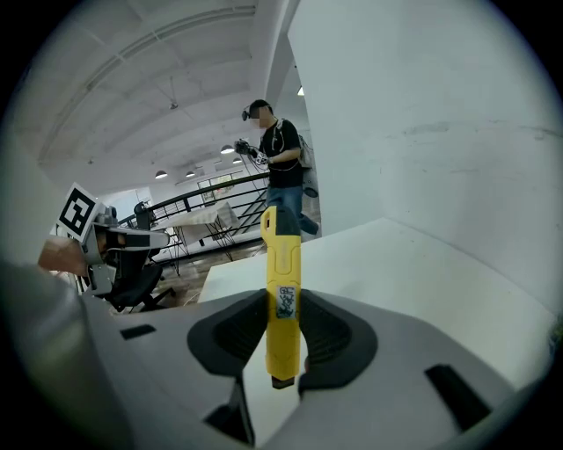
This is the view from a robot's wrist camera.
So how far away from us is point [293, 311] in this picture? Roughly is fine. approx. 9 centimeters
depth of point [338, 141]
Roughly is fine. approx. 56 centimeters
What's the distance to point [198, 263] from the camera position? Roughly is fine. approx. 184 centimeters
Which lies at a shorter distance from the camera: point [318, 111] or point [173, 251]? point [318, 111]
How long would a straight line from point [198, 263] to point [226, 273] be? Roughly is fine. approx. 200 centimeters
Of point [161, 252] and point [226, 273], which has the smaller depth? point [226, 273]
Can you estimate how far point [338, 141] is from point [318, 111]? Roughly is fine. approx. 26 centimeters
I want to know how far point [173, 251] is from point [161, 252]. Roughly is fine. approx. 37 centimeters
